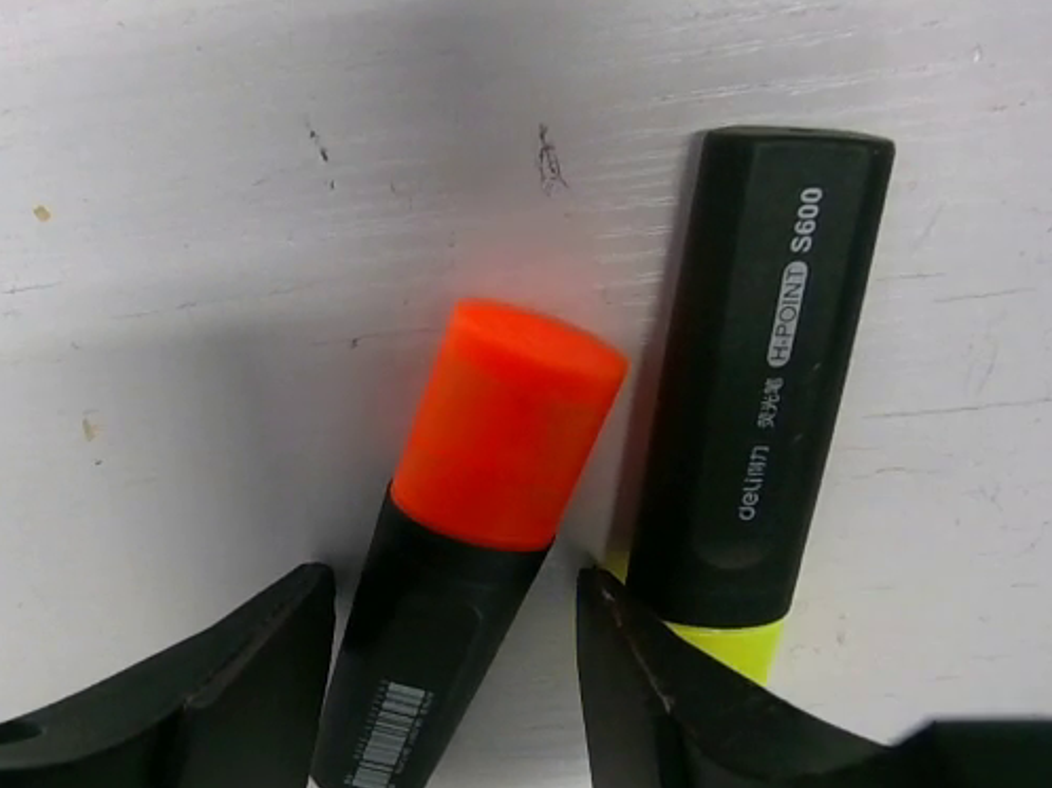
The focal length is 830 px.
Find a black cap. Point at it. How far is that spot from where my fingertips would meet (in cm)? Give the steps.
Where the fingertips would meet: pixel (450, 585), depth ≈ 14.9 cm
Black cap: pixel (750, 400), depth ≈ 11.5 cm
Forward = object depth - fingertip depth = 11.5 - 14.9 = -3.4 cm
Right of the fingertips ≈ 4.3 cm
Down from the fingertips ≈ -2.9 cm
Distance = √(forward² + right² + down²) = √((-3.4)² + 4.3² + (-2.9)²) = 6.2 cm
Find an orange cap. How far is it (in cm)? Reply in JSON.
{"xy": [508, 432], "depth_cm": 11.5}
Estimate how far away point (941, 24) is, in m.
0.102
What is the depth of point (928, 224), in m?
0.115
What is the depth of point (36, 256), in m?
0.120
